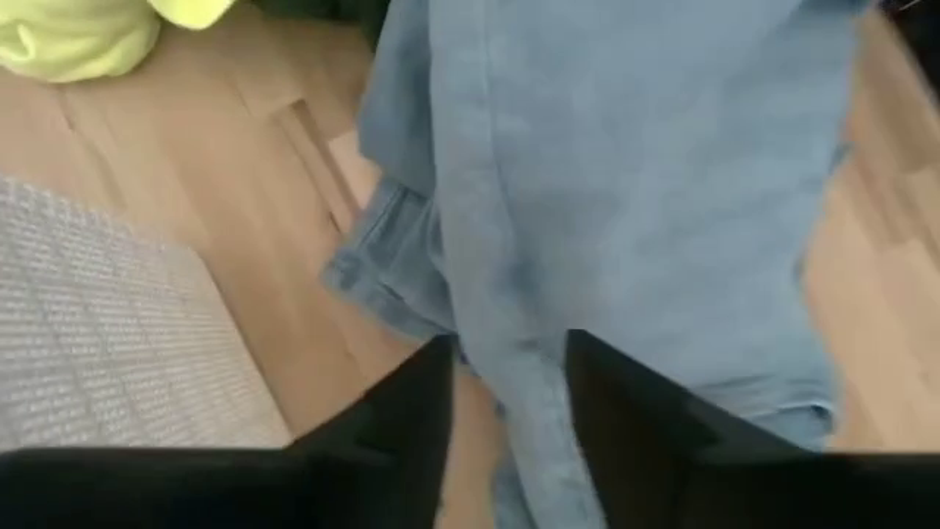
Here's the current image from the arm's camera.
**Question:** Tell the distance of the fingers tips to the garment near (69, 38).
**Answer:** It measures 30.9 cm.

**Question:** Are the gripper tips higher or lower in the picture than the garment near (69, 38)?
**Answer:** The gripper tips are lower in the picture.

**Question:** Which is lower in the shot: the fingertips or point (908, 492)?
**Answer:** In the shot, point (908, 492) appears lower than the fingertips.

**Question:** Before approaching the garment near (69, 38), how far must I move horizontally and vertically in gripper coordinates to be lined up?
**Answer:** It's 23.1 cm to the left and 8.6 cm up.

